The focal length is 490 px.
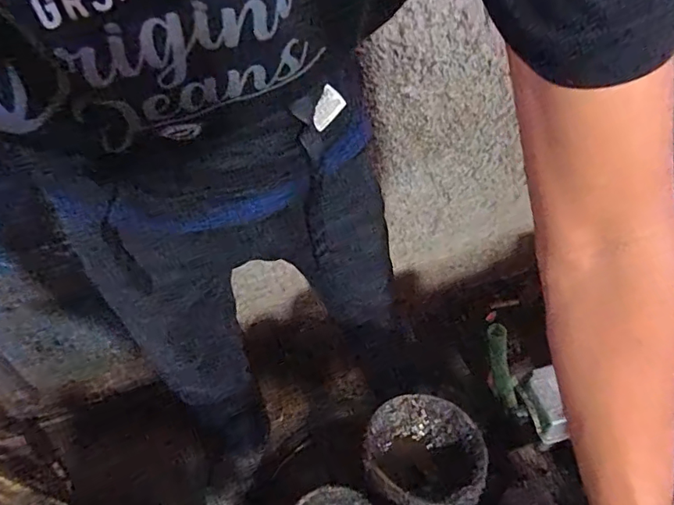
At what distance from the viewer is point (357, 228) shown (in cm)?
69.5

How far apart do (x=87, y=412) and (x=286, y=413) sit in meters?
0.45

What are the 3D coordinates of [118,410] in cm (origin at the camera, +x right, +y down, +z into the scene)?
(-49.8, 36.7, 116.5)

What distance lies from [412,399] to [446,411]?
38 mm

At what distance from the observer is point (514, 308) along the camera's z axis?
140.0 cm

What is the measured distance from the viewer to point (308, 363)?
4.264ft

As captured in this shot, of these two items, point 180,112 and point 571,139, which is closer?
point 571,139

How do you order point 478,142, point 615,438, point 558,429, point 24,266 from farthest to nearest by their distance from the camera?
point 478,142, point 24,266, point 558,429, point 615,438

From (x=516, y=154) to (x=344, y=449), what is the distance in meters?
0.81

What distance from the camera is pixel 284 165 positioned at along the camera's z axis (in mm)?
506

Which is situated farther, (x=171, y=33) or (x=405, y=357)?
(x=405, y=357)

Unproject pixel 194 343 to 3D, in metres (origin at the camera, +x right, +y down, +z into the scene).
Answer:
(-0.202, 0.131, 0.723)

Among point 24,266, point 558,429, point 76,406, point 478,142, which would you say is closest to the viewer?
point 558,429

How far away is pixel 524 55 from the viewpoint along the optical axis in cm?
23.9

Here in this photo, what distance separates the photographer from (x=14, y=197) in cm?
77.6

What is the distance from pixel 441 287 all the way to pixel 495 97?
60.4 centimetres

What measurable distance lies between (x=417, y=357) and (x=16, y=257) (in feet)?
3.09

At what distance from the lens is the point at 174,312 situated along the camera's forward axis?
0.68 metres

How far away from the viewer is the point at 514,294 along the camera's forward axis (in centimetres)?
141.0

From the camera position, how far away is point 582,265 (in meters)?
0.28

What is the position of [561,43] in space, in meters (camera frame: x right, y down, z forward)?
(0.104, -0.096, 0.225)

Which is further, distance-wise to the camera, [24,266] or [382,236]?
[24,266]

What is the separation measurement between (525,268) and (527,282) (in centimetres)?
4.4
